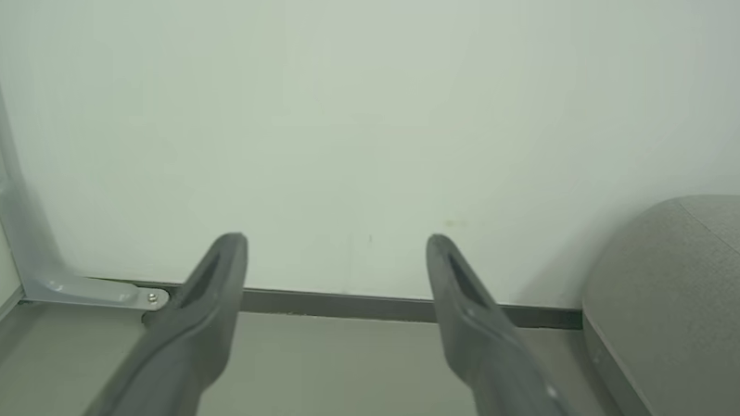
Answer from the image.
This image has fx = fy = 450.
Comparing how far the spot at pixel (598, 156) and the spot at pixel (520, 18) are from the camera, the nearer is the spot at pixel (520, 18).
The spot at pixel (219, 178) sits 617 mm from the camera.
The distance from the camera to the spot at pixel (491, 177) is 662 mm.
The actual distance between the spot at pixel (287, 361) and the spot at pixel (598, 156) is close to 542 mm.
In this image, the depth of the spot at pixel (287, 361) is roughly 665 mm.
